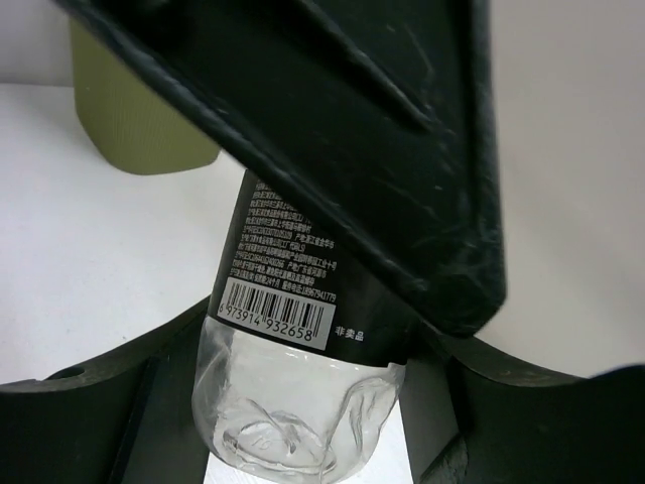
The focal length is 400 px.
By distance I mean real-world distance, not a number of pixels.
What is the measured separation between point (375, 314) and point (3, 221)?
54.7 centimetres

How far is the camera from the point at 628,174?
0.52 metres

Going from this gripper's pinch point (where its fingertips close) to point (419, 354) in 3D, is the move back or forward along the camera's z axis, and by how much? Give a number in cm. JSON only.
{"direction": "back", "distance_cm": 4.9}

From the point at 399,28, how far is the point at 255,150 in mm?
30

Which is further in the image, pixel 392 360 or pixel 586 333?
pixel 586 333

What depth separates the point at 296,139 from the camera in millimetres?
64

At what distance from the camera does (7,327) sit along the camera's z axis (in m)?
0.40

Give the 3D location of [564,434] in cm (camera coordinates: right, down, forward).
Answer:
(2.8, 2.2, 4.6)

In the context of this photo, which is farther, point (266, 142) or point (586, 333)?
point (586, 333)

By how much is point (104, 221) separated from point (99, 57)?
8.06 inches

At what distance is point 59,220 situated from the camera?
502 millimetres

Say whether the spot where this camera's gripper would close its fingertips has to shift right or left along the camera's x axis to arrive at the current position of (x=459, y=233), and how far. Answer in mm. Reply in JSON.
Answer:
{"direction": "right", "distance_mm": 28}

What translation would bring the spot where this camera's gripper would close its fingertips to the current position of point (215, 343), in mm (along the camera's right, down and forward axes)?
(-21, 5, -53)

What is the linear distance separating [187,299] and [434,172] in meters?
0.50

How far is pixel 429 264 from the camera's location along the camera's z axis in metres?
0.07

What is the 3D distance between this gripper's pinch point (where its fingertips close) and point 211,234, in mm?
478

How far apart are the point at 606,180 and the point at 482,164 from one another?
59.9 centimetres

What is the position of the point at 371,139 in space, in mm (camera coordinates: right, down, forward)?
(8, -17, 64)

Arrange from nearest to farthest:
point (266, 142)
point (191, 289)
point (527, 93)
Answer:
point (266, 142)
point (191, 289)
point (527, 93)

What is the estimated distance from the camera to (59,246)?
480 mm

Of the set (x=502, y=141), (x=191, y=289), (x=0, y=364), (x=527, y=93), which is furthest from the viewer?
(x=502, y=141)

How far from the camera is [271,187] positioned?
64 mm

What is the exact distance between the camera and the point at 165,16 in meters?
0.06

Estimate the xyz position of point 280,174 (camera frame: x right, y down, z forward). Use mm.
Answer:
(-7, -11, 63)

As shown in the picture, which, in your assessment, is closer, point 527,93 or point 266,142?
point 266,142

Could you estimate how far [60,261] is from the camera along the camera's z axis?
1.541 feet
